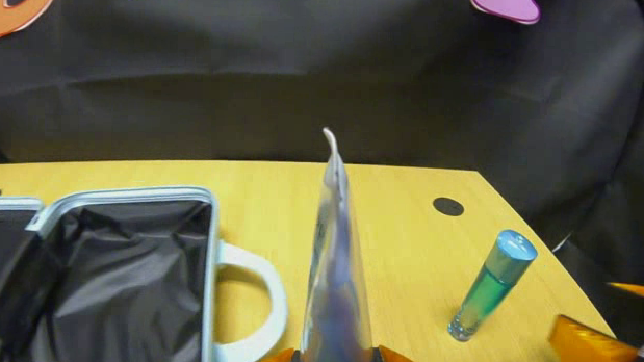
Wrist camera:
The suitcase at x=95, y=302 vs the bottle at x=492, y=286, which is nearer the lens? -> The bottle is nearer.
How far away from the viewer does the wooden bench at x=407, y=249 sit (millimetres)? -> About 394 mm from the camera.
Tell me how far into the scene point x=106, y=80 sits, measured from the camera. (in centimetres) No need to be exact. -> The depth is 44 cm.
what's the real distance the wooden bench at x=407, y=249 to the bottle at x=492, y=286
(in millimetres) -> Straight line: 178 mm.
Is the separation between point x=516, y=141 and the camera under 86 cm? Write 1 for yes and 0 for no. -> 1
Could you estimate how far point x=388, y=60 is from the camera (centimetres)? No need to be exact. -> Its depth is about 48 cm.
